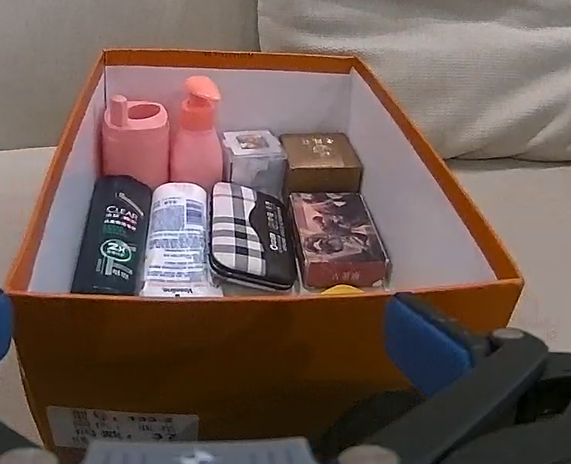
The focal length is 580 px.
(1) Tell me how far into the scene the brown picture box near <337, 237> sits, measured from the camera. I need it in millimetres. Answer in JSON.
Solution: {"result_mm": 378}
(2) Seen from the camera, which is farther off, the plaid case near <250, 237> or the gold box near <320, 160>? Answer in JSON.
Solution: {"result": "gold box"}
(3) What depth would a depth sensor at the camera report for the spot at <22, 346>? I need it in millimetres. Answer in JSON.
Solution: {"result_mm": 201}
(4) How far is the pink cup near <134, 141> from me, looking through this camera? I need it in millimetres. Answer in JSON.
Solution: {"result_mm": 387}
(5) Need depth of the spot at <521, 53> from the camera. I need it in millimetres. Answer in JSON.
Solution: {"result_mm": 478}
(6) If I'm looking through this camera, how far away is the pink pump bottle near <195, 135>? I need it in millimetres. Answer in JSON.
Solution: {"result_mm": 405}
(7) Which would the camera see as farther away: the dark shampoo bottle near <112, 235> or the spot at <497, 14>? Answer in JSON.
Solution: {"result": "spot at <497, 14>"}
